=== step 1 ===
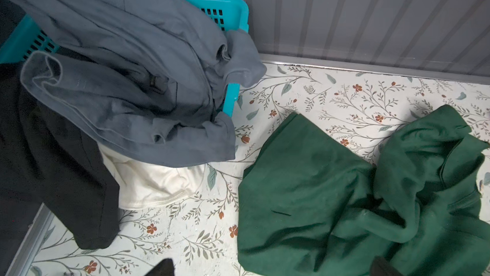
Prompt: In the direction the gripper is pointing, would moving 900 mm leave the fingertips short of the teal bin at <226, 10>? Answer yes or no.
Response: no

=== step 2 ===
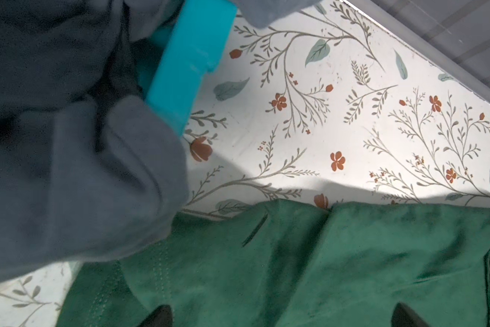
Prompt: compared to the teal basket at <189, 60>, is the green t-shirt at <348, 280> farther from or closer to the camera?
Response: farther

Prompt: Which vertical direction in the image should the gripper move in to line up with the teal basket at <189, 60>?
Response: up

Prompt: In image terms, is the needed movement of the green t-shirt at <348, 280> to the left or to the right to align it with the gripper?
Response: left

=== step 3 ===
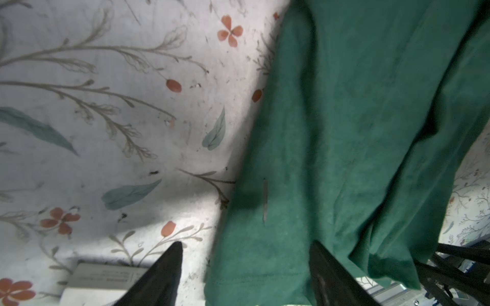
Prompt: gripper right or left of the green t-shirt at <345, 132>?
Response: left

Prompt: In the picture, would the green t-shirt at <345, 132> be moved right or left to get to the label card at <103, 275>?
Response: left

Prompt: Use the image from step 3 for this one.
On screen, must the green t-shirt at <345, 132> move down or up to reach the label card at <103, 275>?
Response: down

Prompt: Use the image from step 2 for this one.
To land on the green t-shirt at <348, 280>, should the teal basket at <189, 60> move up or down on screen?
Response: down

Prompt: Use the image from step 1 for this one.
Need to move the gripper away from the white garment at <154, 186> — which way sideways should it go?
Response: right

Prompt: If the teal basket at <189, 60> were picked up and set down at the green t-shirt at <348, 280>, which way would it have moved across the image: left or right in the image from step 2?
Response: right

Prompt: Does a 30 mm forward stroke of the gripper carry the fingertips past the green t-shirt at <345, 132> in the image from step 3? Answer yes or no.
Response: no

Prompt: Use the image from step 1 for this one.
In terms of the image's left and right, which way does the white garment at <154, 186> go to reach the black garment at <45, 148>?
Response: left

